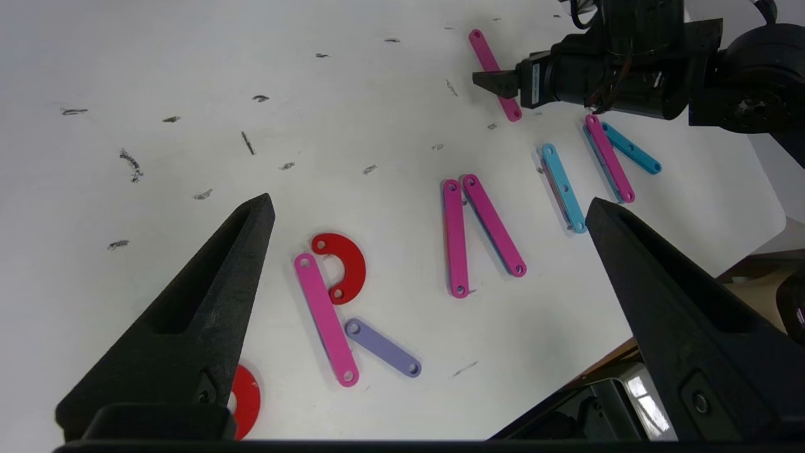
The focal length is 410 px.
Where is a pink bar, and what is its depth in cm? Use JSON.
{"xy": [451, 190], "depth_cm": 45.5}
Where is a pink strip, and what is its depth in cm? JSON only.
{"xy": [322, 309], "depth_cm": 37.8}
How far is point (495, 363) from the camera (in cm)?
43.8
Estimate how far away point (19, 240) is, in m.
0.324
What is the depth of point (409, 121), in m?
0.464
